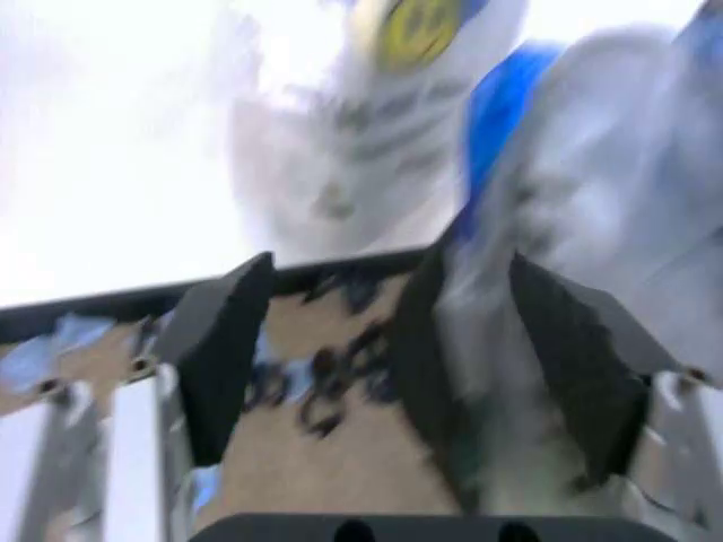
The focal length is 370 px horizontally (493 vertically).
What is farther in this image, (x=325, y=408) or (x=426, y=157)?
(x=325, y=408)

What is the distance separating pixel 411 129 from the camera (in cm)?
40.0

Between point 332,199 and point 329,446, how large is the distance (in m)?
0.281

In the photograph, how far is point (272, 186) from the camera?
0.372m

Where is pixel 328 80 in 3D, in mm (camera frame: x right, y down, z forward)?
(-28, -128, 319)

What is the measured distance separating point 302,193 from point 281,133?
0.048 metres

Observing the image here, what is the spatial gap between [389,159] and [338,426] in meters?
0.302

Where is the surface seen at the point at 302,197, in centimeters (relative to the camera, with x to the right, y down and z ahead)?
(-5.8, -5.9, 37.0)

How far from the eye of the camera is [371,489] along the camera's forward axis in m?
0.503

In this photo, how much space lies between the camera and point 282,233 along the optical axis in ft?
1.302

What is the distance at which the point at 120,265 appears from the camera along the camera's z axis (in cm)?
46.5

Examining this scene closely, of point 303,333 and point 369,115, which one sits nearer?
point 369,115

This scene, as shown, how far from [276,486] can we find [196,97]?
0.363 m

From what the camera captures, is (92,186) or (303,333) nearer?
(92,186)

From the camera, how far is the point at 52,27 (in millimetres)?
296

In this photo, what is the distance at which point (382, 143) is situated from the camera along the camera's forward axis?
1.204 feet

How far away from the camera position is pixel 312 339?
592 mm
